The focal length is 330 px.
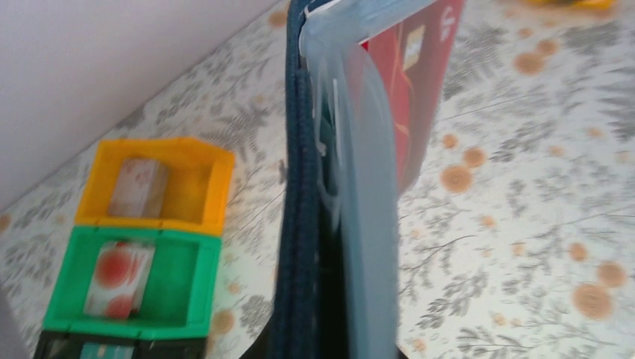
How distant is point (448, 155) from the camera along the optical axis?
449 mm

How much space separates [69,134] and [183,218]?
236mm

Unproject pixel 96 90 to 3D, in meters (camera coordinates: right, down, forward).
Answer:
(-0.336, -0.132, 0.484)

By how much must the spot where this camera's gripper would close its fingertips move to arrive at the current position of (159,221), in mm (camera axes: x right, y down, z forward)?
(-196, 18, 298)

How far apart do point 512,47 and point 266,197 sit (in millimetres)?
435

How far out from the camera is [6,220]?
1.702 feet

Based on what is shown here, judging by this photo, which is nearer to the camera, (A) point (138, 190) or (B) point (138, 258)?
(B) point (138, 258)

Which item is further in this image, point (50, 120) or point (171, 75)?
point (171, 75)

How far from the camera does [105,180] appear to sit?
17.51 inches

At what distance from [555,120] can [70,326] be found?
0.665 m

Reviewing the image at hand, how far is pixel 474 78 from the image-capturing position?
0.481 meters

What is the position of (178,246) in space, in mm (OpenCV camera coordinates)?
(-200, 97, 460)

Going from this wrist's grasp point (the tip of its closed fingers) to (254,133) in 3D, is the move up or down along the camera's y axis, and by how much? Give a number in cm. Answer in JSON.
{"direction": "up", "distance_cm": 10.5}

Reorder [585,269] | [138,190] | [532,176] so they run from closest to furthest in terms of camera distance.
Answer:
[585,269], [532,176], [138,190]

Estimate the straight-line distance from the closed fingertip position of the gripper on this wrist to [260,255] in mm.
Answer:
364

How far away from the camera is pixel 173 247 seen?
46.0cm

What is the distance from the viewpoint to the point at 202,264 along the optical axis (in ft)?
1.335

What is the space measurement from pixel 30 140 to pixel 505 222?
676mm

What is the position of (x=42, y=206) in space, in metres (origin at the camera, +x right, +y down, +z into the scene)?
(-0.447, 0.044, 0.518)

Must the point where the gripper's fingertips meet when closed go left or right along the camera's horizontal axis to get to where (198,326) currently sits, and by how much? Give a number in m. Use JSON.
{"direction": "left", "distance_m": 0.147}

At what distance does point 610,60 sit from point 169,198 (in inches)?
26.52

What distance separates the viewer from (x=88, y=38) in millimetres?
425

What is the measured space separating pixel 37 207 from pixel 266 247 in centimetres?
39.3

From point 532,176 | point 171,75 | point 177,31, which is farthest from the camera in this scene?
point 171,75

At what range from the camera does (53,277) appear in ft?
1.560

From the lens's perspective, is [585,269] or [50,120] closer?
[585,269]

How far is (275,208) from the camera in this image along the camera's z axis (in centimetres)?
46.1
